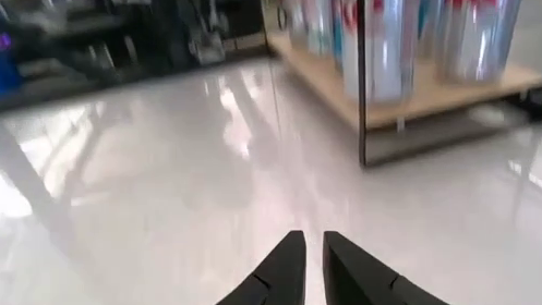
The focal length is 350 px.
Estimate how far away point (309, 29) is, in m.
0.534
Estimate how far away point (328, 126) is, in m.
0.438
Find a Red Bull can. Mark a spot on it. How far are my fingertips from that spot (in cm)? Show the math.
Where the fingertips would meet: pixel (315, 244), depth ≈ 10.9 cm
Red Bull can: pixel (389, 60), depth ≈ 30.8 cm
Forward = object depth − fingertip depth = 30.8 − 10.9 = 19.9 cm
Right of the fingertips ≈ 8.5 cm
Down from the fingertips ≈ -12.8 cm
Total distance = √(forward² + right² + down²) = √(19.9² + 8.5² + (-12.8)²) = 25.1 cm
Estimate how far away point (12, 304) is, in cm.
26.7
